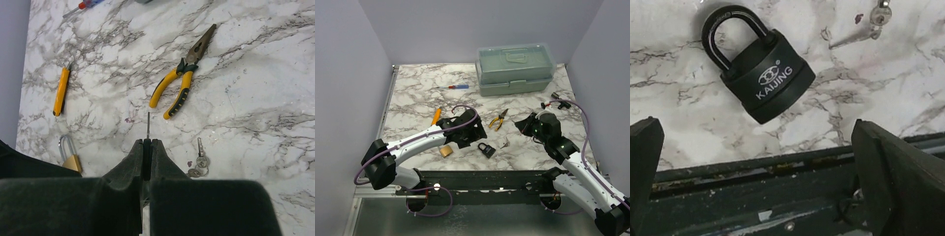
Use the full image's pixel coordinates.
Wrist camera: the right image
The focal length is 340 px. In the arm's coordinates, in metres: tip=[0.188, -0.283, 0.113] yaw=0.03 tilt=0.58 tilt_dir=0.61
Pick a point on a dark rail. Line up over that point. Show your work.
Dark rail: at (793, 195)
Going straight down, the gripper lands at: (688, 35)
Offset right in the picture ≈ 0.088 m
Offset up in the picture ≈ -0.211 m
Picture right, in the arm's axes = (cos(yaw), sin(yaw)) = (cos(0.03), sin(0.03)) = (1.000, 0.030)
Picture up, in the arm's axes = (-sin(yaw), cos(yaw)) = (-0.030, 1.000)
Move = offset right * picture right + offset up * picture up = 0.088 * (1.000, 0.030) + (-0.211) * (-0.030, 1.000) = (0.094, -0.208) m
Target = tip + move = (0.188, -0.283) + (0.094, -0.208) = (0.282, -0.491) m
Distance to move = sqrt(0.094^2 + (-0.208)^2) = 0.228 m
Lined up before the move (within 0.02 m)? 0.228 >= 0.02, so no
